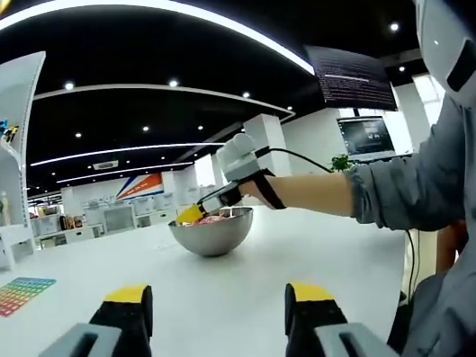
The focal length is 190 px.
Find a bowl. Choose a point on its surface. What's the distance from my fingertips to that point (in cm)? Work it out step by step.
Where the fingertips would meet: pixel (215, 269), depth ≈ 12.4 cm
Bowl: pixel (213, 239), depth ≈ 35.8 cm
Forward = object depth - fingertip depth = 35.8 - 12.4 = 23.4 cm
Right of the fingertips ≈ -0.8 cm
Down from the fingertips ≈ 3.3 cm
Distance = sqrt(forward^2 + right^2 + down^2) = sqrt(23.4^2 + (-0.8)^2 + 3.3^2) = 23.6 cm
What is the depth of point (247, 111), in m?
4.484
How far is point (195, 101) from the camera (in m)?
3.644
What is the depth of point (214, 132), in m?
5.537
